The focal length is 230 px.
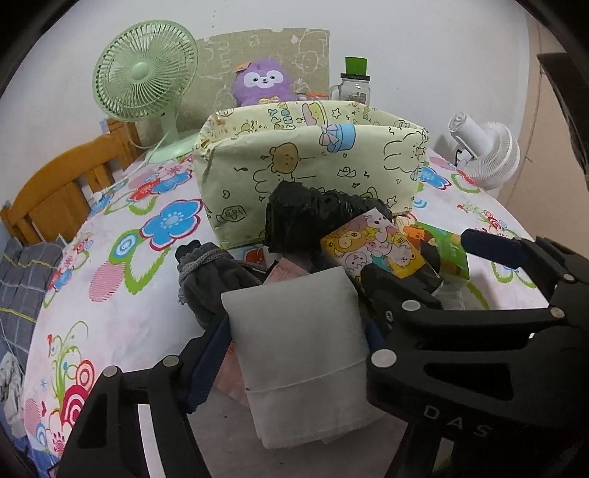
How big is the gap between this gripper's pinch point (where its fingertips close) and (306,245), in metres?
0.048

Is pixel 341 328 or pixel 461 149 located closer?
pixel 341 328

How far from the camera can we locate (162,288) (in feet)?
0.559

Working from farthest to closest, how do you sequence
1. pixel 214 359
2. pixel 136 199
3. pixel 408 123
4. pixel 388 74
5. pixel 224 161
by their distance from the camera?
pixel 388 74
pixel 136 199
pixel 408 123
pixel 224 161
pixel 214 359

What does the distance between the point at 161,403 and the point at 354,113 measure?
0.339 m

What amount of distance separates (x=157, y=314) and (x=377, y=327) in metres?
0.160

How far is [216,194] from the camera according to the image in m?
0.150

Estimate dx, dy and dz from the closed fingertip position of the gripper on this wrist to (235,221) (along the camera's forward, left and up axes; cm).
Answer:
(4.5, 4.9, 6.3)

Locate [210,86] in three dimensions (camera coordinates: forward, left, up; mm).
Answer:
(437, 229, 450)

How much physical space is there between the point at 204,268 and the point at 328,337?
89 millimetres

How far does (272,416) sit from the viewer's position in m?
0.089

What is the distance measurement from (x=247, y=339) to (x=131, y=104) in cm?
45.1

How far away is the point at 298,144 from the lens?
0.137 m

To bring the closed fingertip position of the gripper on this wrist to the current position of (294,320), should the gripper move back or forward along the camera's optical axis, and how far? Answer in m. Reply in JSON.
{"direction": "back", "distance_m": 0.027}

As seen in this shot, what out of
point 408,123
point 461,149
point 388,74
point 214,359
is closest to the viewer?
point 214,359

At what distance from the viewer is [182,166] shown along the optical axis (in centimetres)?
35.5

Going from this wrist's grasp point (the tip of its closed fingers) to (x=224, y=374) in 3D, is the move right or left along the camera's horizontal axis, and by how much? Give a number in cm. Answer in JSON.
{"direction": "left", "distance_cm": 4.4}

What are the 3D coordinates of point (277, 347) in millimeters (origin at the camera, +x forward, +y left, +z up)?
(99, 9, -42)

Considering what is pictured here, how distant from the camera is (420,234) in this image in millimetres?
168

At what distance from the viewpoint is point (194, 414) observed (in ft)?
0.341

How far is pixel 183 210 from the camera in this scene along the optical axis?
25.1 centimetres

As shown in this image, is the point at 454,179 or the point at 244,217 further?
the point at 454,179

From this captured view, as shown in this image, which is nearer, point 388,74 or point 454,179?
point 454,179

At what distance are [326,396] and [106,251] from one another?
28.6cm

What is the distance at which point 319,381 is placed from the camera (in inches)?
3.67

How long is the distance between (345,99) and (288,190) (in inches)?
17.84

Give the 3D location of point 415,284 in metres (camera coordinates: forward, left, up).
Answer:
(0.117, -0.068, -0.016)
